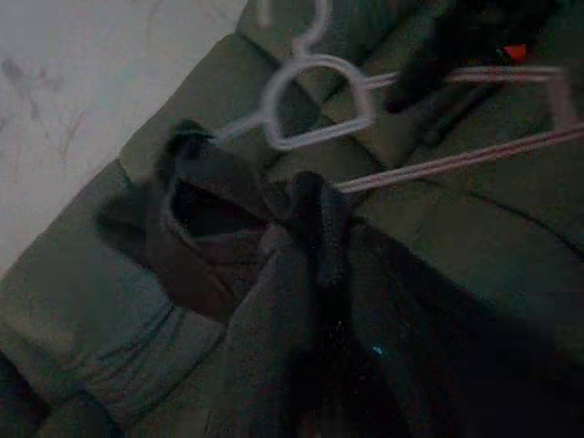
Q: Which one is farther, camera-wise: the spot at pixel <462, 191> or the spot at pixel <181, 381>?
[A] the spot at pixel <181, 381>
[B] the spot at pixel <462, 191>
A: A
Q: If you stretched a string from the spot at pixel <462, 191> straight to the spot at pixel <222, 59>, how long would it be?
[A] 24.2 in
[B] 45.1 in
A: A
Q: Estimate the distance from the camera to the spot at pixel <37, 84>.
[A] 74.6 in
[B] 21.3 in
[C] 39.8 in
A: C
